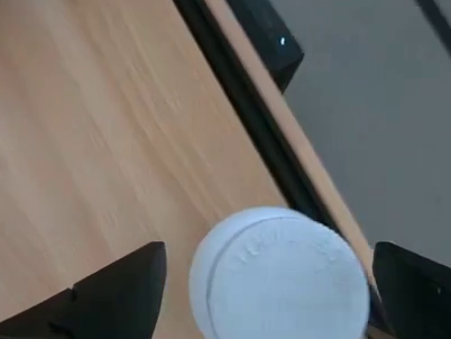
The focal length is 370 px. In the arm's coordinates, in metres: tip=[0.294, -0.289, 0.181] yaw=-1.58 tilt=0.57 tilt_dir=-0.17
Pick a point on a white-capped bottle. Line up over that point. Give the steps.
White-capped bottle: pixel (278, 294)
Spot straight below the gripper: (275, 255)
Offset right in the picture: about 0.001 m
Offset up in the picture: about -0.011 m
Picture right, in the arm's axes = (cos(yaw), sin(yaw)) = (cos(-1.58), sin(-1.58)) = (-0.009, -1.000)
Picture up, in the arm's axes = (-sin(yaw), cos(yaw)) = (1.000, -0.009)
Move = offset right * picture right + offset up * picture up = 0.001 * (-0.009, -1.000) + (-0.011) * (1.000, -0.009) = (-0.011, -0.001) m
New position = tip + move = (0.294, -0.289) + (-0.011, -0.001) = (0.283, -0.290) m
Distance to move = sqrt((-0.011)^2 + (-0.001)^2) = 0.011 m
Already lined up (within 0.02 m)? 0.011 < 0.02, so yes
